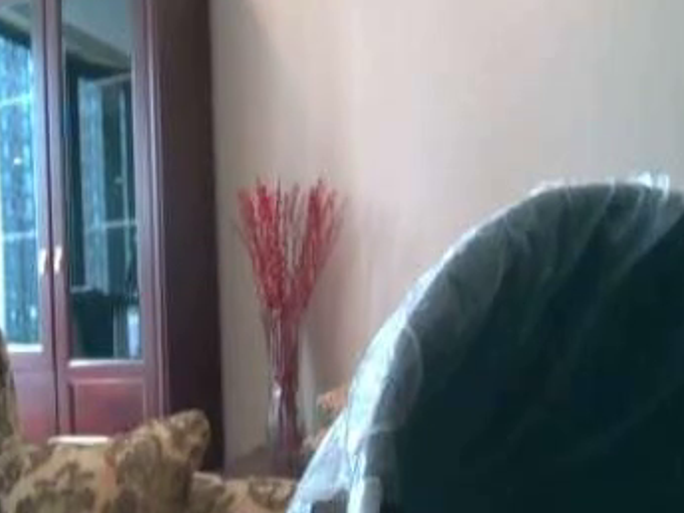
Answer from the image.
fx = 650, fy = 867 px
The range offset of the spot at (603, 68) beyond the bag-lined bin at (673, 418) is 2.0 m.
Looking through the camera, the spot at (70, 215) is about 2.4 m away.
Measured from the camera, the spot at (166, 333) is 2.2 m away.
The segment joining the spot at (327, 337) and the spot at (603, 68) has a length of 1.2 m.
